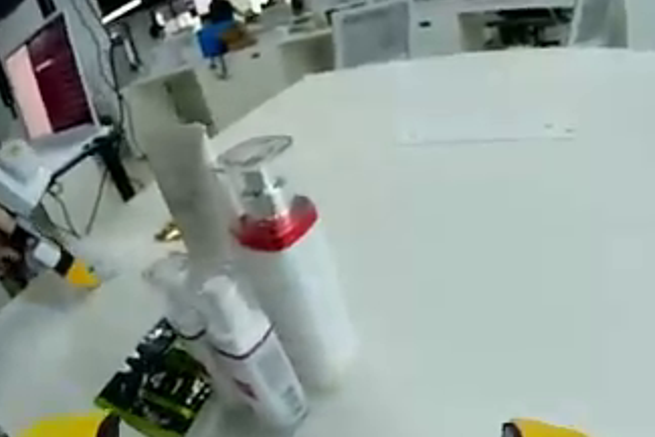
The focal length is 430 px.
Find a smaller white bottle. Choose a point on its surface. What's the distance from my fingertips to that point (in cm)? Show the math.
Where the fingertips would meet: pixel (326, 394), depth ≈ 12.8 cm
Smaller white bottle: pixel (251, 357), depth ≈ 21.4 cm
Ahead = object depth − fingertip depth = 21.4 − 12.8 = 8.6 cm
Right of the fingertips ≈ -3.2 cm
Down from the fingertips ≈ 1.6 cm
Straight-line distance = √(ahead² + right² + down²) = √(8.6² + (-3.2)² + 1.6²) = 9.3 cm
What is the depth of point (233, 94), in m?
3.086
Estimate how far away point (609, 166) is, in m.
0.386
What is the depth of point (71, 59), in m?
0.656
